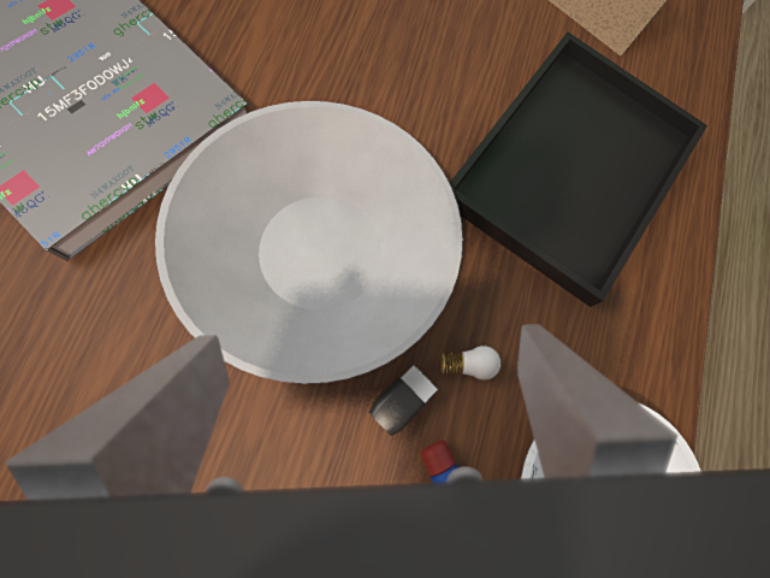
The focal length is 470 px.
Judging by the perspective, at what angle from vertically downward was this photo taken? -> 15°
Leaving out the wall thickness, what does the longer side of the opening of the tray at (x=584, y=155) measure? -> 147 mm
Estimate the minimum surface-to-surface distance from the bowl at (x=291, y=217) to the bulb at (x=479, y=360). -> 30 mm
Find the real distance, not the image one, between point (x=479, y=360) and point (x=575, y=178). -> 144 mm
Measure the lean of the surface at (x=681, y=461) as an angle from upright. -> 30°
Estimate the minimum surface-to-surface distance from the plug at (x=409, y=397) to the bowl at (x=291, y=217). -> 28 mm
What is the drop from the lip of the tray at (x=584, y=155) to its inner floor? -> 12 mm
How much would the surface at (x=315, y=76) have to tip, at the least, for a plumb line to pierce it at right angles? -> 0°
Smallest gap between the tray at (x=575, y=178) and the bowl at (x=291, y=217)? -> 21 mm
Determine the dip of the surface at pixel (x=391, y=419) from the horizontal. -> 6°
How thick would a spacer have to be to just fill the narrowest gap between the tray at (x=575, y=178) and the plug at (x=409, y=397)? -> 97 mm
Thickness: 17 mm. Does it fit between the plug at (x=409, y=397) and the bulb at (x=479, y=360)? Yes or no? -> no
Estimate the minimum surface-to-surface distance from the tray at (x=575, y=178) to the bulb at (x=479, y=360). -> 62 mm
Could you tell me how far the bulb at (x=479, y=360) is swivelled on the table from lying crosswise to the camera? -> 0°
